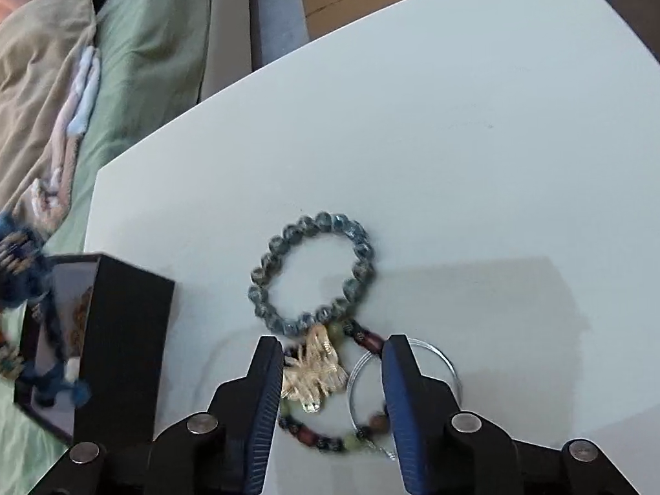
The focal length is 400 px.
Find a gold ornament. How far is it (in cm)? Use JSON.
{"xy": [313, 372], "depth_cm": 18.0}
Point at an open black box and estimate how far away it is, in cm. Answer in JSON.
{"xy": [129, 340], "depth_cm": 20.8}
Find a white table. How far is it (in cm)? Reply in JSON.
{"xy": [517, 126], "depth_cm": 16.8}
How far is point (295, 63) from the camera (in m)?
0.260
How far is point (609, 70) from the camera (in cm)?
14.9
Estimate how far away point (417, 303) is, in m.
0.168
